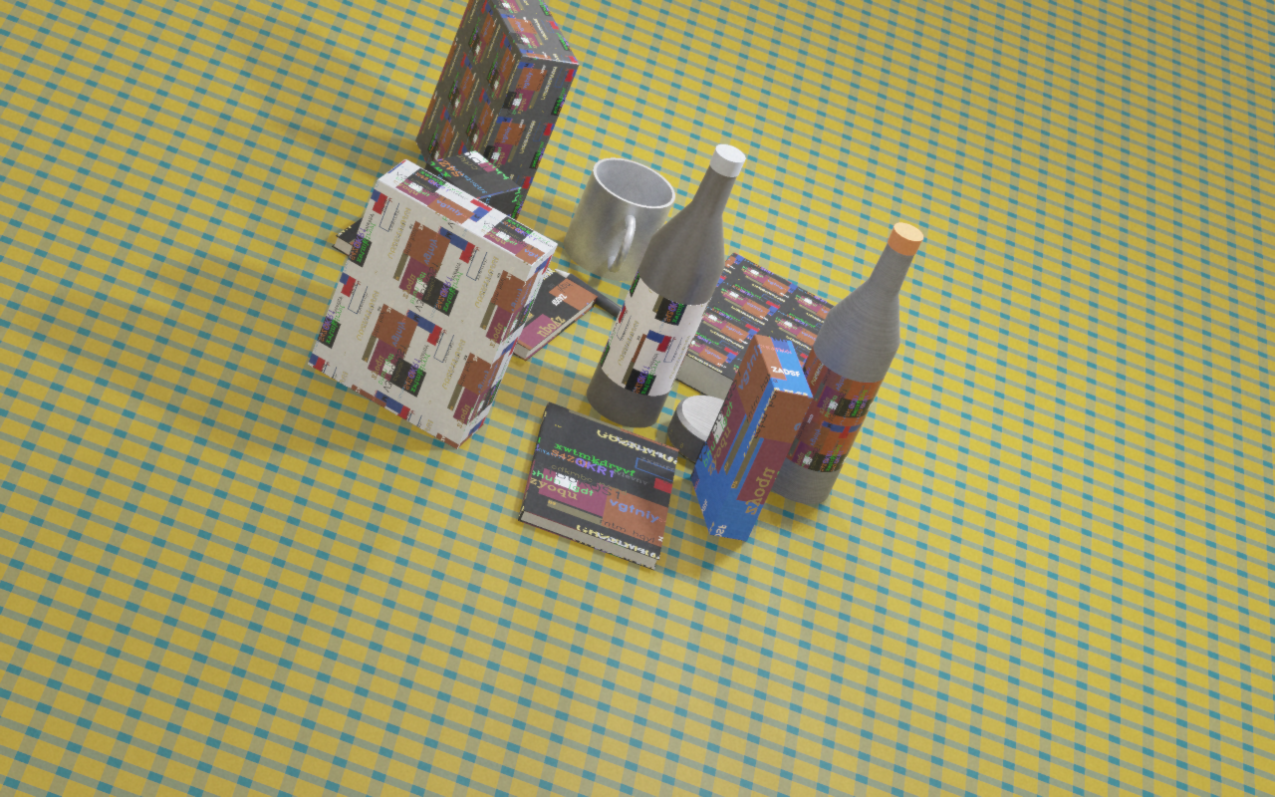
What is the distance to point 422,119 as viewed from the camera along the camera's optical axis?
4216mm

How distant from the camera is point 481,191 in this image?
3.729 meters

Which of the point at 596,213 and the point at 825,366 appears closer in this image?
the point at 825,366

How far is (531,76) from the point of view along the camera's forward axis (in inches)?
156.36

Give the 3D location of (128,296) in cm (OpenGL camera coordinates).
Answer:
(-48.2, 9.7, -372.8)

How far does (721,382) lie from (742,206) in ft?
1.366

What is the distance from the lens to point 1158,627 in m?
3.900

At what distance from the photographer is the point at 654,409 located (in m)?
3.855

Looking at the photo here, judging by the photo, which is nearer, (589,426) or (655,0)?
(589,426)

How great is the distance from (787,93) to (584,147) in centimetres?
37.8

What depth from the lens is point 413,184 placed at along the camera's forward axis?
3.648 metres

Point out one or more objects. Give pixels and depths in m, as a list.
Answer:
- book (600,485): 3.724 m

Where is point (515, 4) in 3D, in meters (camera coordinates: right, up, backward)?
(-0.125, 0.404, -4.039)

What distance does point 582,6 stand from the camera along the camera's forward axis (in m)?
4.573

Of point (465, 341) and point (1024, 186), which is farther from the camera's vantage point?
point (1024, 186)

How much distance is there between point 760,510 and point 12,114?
857mm

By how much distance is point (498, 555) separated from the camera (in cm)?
359.3

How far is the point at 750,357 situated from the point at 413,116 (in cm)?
65.3
